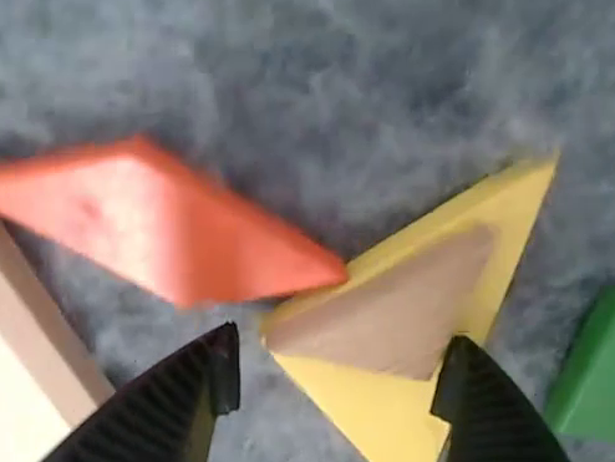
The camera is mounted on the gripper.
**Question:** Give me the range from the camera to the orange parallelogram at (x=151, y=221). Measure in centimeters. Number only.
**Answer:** 10.2

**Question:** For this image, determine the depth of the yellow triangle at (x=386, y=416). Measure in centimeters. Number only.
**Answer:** 12.8

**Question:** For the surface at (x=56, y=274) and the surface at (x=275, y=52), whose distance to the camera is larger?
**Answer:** surface at (x=56, y=274)

